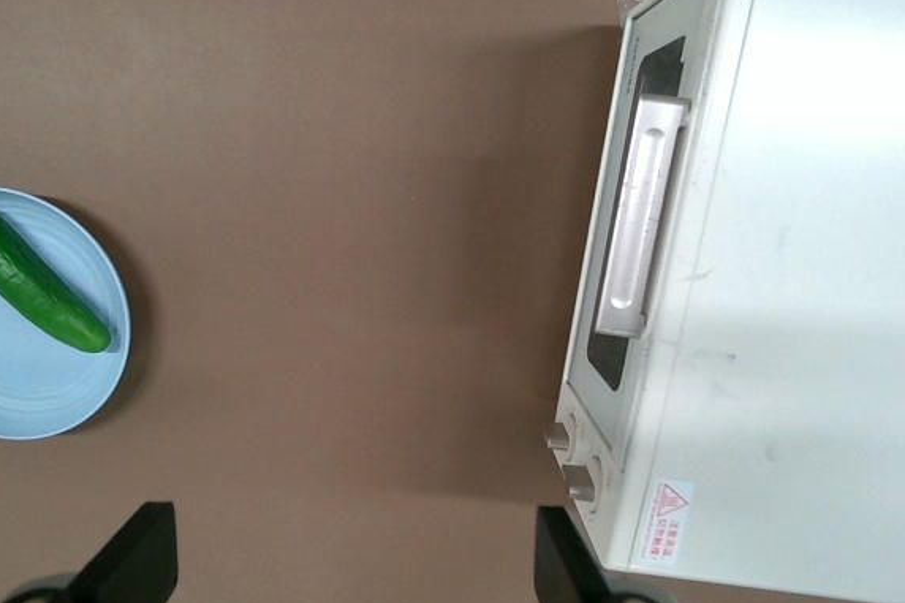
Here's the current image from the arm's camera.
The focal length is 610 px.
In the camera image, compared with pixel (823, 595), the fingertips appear higher.
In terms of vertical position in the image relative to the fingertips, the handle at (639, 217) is further up.
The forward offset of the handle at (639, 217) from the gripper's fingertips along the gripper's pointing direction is 0.191 m.
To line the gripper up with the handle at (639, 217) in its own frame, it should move 0.137 m right and 0.073 m up.
